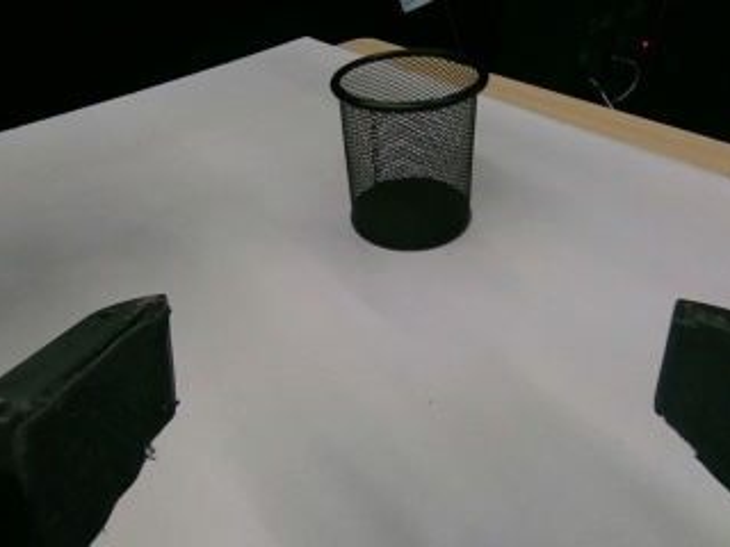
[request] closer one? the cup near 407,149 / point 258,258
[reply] The cup near 407,149
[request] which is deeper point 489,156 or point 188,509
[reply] Point 489,156
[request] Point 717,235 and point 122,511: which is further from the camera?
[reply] Point 717,235
